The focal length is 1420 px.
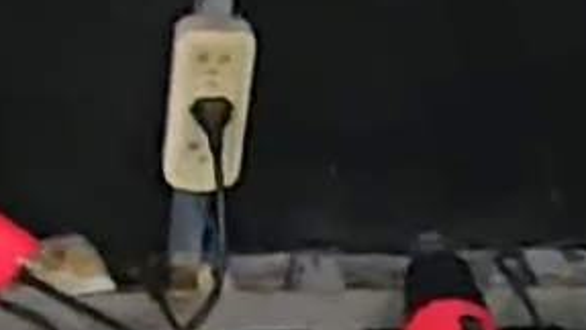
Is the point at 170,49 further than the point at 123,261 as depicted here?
No

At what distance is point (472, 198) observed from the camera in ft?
4.002

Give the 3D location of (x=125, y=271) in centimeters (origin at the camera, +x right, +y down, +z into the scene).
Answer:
(-14.1, 9.0, 119.2)

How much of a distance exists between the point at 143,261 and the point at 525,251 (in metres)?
0.362

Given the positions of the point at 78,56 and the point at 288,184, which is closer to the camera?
the point at 78,56

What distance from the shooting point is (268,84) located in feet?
3.722

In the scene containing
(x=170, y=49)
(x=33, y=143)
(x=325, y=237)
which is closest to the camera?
(x=170, y=49)

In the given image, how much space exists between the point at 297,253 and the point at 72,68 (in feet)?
0.951

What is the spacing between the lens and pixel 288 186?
48.30 inches

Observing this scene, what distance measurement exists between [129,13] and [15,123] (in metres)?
0.164

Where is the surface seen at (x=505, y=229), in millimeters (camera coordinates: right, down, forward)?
(186, 56, 1266)

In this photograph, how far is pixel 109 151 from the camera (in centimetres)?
113.0

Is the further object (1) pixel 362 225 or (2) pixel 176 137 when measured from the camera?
(1) pixel 362 225

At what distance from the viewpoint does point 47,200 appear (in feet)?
3.877

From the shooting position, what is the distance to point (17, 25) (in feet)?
3.499

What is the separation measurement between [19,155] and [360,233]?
303 millimetres

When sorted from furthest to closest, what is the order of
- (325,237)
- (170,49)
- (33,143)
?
(325,237) → (33,143) → (170,49)

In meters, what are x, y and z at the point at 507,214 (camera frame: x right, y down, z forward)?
(0.185, 0.043, 1.245)

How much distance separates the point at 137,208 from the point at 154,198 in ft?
0.064

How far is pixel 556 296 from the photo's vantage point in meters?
1.237

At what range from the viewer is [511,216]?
124.9cm

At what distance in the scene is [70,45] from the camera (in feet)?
3.491

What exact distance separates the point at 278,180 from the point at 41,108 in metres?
0.224
